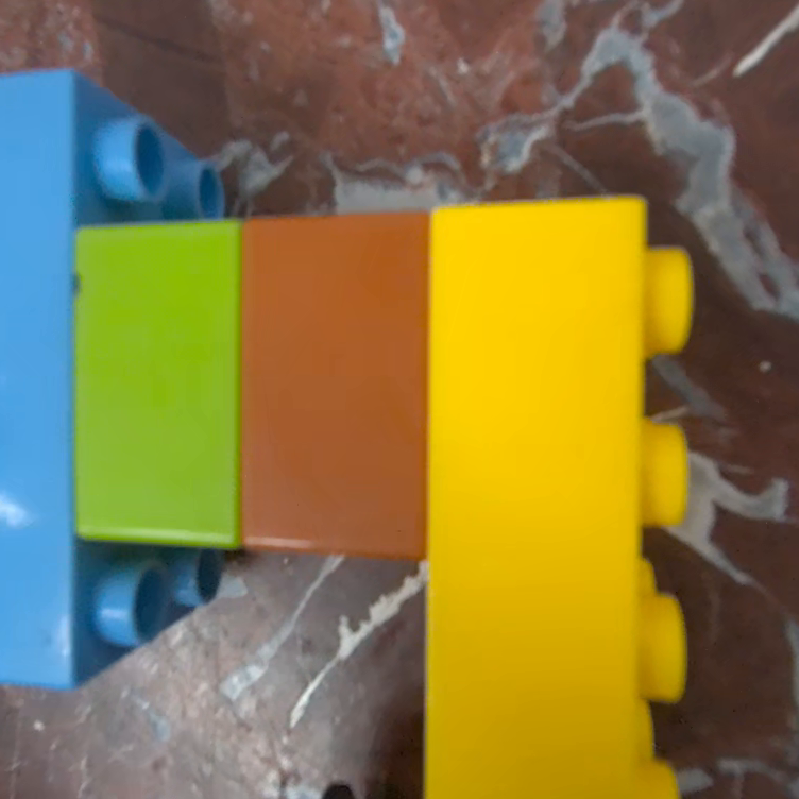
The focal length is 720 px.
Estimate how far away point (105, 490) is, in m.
0.077
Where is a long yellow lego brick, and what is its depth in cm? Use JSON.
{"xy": [561, 302], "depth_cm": 6.5}
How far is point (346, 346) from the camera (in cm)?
7.1
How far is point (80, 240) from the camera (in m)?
0.077
